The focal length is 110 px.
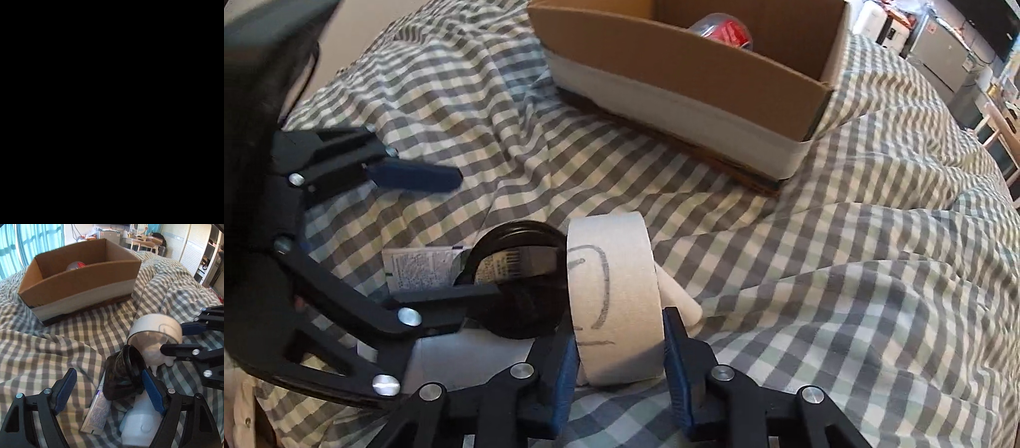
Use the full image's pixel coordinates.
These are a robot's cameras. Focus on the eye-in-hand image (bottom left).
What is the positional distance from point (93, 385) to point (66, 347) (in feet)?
0.242

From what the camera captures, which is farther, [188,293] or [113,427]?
[188,293]

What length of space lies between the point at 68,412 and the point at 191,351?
14.8cm

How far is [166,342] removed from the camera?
0.381ft

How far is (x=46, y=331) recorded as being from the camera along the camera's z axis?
0.183 meters

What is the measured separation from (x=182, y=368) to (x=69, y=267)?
32.1cm

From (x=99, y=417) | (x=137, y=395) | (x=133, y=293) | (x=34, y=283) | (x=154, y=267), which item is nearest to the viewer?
(x=99, y=417)

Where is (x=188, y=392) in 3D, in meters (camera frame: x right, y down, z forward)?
(0.101, 0.072, 0.097)

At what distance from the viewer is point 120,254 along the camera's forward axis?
201mm

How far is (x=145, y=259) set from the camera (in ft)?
1.460

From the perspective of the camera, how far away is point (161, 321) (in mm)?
115

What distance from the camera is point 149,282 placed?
0.259m

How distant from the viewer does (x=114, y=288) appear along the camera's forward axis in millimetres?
193

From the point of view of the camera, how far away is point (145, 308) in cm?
21.3

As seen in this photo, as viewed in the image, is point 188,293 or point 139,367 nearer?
point 139,367

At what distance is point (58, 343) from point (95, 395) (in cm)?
10.2

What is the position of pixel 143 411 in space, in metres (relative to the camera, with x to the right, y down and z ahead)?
(0.039, 0.090, 0.101)

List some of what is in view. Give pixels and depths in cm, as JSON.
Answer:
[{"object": "black roll", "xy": [123, 375], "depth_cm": 10.3}]
